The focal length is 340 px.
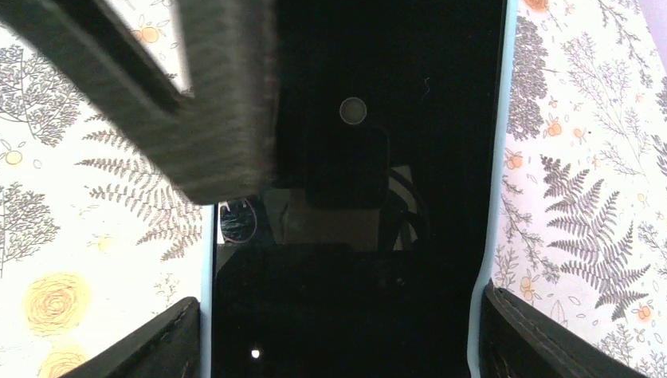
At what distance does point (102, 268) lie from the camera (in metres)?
0.218

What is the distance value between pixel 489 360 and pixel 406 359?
0.069 feet

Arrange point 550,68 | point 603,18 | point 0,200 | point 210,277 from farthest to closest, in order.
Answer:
point 603,18 > point 550,68 > point 0,200 > point 210,277

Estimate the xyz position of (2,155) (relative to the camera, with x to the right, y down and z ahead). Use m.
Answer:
(-0.211, -0.021, 0.218)

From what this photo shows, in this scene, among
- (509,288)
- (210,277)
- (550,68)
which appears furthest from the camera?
(550,68)

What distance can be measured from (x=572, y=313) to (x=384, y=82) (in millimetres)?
301

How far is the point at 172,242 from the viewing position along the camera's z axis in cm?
23.0

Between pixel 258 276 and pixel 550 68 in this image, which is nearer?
pixel 258 276

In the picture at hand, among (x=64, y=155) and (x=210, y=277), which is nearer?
(x=210, y=277)

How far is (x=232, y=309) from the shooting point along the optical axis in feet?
0.282

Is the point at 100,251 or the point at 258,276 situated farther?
the point at 100,251

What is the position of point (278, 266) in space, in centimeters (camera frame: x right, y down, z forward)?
(-1.4, 2.0, 8.7)

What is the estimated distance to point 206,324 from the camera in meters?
0.085

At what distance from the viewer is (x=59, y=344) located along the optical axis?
0.205m

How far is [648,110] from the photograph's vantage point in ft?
1.145

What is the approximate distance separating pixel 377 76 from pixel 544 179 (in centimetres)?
27.9

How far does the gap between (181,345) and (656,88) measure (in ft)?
1.607

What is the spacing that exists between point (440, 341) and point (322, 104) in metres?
0.070

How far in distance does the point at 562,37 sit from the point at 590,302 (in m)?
0.257

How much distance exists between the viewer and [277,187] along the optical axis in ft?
0.291

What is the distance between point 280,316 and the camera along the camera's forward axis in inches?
3.41

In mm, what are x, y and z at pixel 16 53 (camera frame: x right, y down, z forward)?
(-214, -91, 231)

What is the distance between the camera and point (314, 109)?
0.091 meters
